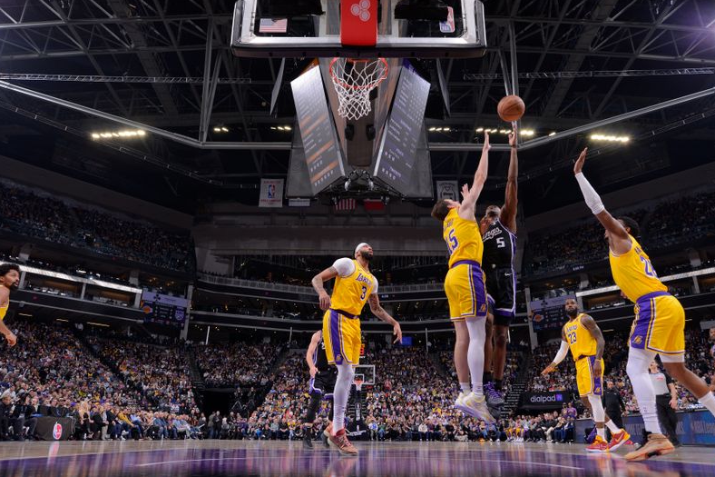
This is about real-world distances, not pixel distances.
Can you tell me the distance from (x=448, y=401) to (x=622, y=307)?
1227cm

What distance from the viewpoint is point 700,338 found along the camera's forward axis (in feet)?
85.2

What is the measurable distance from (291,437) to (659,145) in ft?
86.5

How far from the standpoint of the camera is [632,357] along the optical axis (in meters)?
4.95

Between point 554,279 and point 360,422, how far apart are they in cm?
2019

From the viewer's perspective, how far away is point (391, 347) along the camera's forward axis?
120 feet

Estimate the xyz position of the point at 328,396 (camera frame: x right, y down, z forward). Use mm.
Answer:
(-601, 3315, 10375)

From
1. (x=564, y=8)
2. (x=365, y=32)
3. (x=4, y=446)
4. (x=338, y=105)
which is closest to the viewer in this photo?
(x=365, y=32)

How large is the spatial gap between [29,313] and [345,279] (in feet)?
96.4

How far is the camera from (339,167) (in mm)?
12568

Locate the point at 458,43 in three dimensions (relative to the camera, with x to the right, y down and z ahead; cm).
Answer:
(125, -242, 611)

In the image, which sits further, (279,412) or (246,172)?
(246,172)

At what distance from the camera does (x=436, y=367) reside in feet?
108

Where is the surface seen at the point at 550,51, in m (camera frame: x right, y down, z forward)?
(7.51, -7.28, 19.19)

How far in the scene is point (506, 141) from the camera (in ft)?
93.0

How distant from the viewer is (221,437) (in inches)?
804

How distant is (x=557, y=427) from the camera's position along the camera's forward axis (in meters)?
17.6

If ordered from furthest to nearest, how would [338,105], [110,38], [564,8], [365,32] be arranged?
[110,38] → [564,8] → [338,105] → [365,32]

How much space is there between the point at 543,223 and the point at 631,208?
19.9 ft

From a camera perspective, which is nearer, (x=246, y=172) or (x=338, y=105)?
(x=338, y=105)

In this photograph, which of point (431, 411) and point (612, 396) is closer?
point (612, 396)

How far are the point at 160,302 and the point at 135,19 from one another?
780 inches

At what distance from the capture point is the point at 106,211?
113 ft
